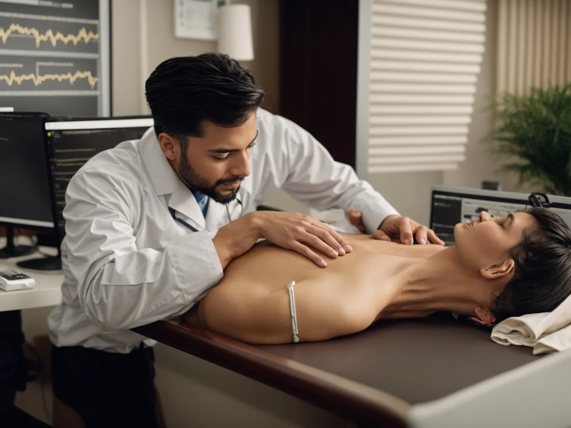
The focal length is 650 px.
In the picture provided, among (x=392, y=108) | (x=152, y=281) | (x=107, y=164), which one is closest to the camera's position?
(x=152, y=281)

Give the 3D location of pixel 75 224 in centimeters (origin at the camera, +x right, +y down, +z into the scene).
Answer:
(-50, 3, 152)

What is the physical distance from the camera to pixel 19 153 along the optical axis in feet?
7.38

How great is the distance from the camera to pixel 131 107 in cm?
319

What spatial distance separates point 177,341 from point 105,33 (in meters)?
2.16

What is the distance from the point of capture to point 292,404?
1.20 meters

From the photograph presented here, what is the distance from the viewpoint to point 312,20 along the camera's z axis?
3.23 m

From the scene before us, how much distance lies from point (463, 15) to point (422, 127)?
590 millimetres

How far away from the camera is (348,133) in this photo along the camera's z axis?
3.03 m

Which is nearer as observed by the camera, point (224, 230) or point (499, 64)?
point (224, 230)

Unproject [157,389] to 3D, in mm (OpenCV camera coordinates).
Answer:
(-346, 473, 1741)

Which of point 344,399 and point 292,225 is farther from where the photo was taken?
point 292,225

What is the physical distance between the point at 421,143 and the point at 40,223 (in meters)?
1.91

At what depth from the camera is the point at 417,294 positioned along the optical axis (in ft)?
4.86

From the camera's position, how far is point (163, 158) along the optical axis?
1717mm

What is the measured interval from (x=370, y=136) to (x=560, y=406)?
7.01 feet

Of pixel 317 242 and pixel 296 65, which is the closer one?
pixel 317 242

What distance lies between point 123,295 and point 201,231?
226 mm

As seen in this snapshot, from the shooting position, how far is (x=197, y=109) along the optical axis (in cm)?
157

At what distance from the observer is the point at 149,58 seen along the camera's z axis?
3198 mm

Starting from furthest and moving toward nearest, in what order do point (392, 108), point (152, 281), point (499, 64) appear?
point (499, 64)
point (392, 108)
point (152, 281)

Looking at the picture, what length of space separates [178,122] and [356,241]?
21.0 inches

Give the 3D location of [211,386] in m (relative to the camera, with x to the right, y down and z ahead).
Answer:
(-0.16, 0.38, 1.42)
